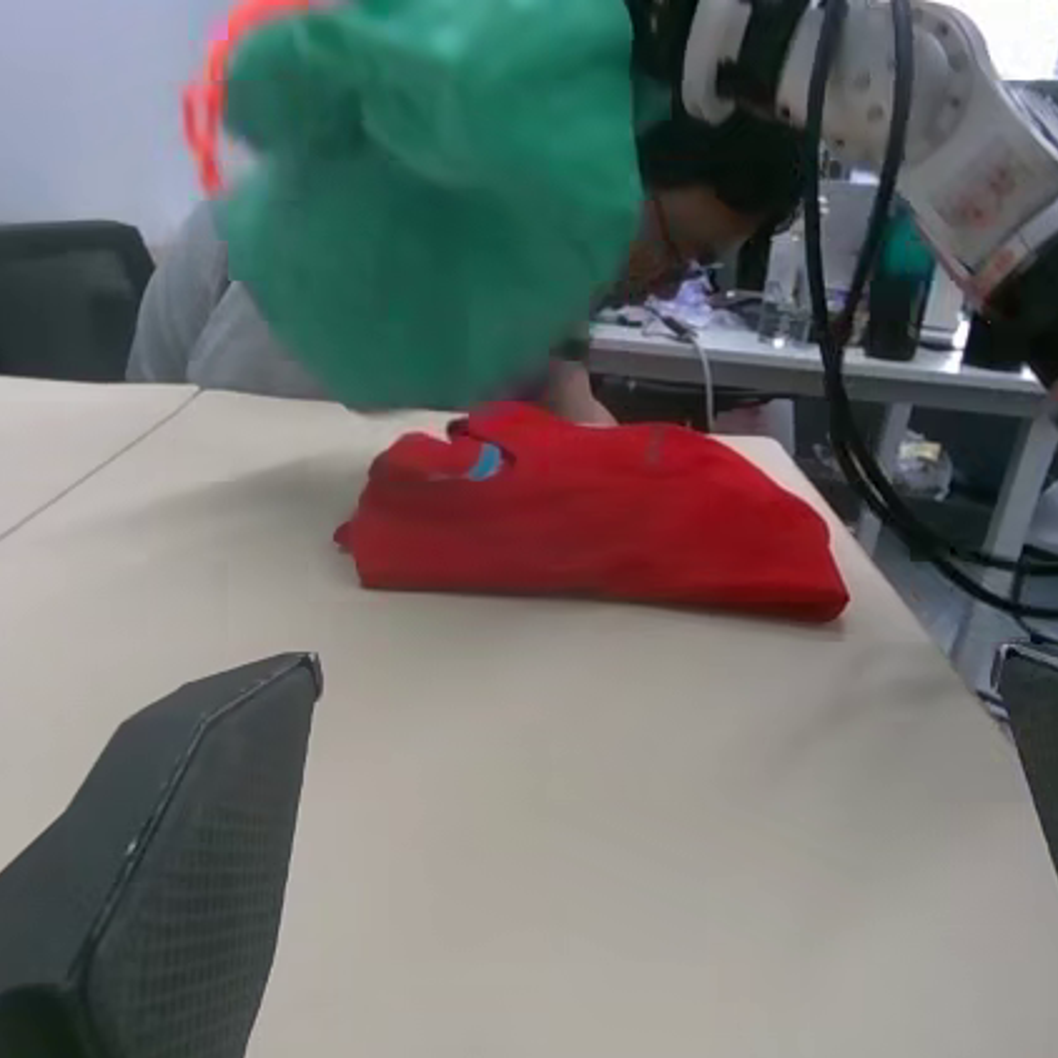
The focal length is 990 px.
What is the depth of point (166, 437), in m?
0.61
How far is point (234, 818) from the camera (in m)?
0.07
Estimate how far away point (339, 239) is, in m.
0.35
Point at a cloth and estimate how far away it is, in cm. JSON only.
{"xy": [718, 537], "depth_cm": 42.1}
